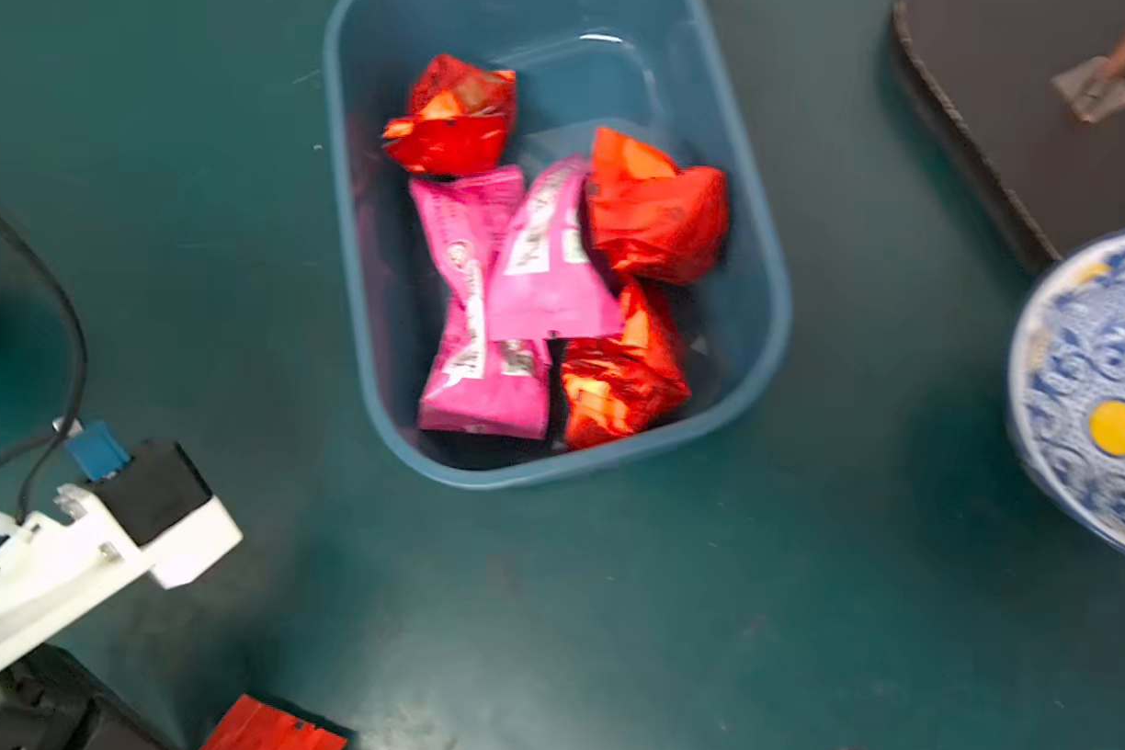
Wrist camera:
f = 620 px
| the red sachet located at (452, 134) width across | 4.9cm |
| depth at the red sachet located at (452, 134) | 29.0cm |
